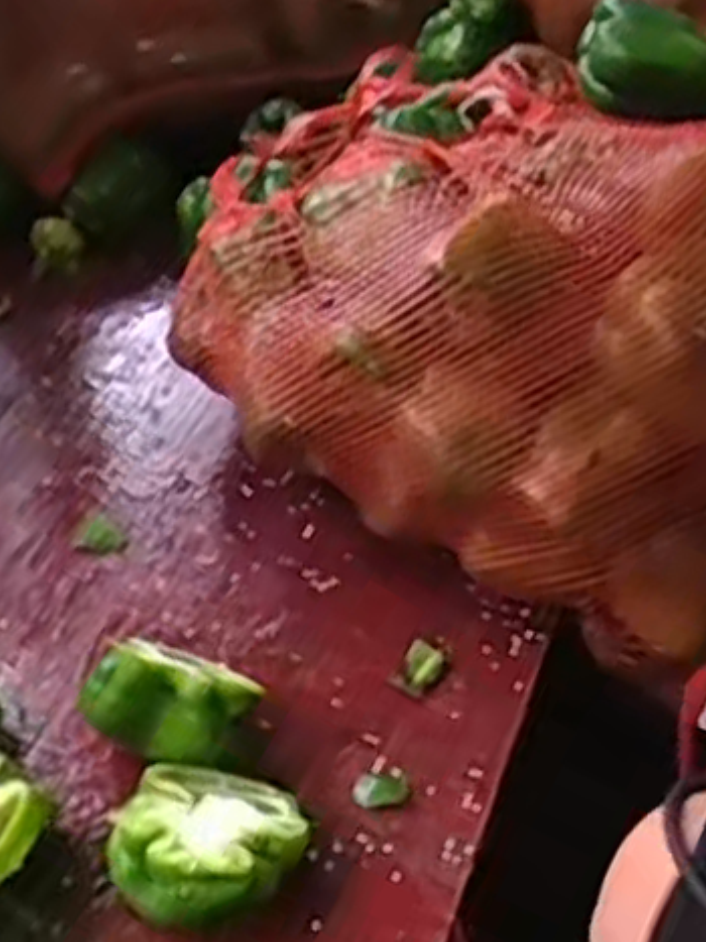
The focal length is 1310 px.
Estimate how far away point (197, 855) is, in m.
0.65
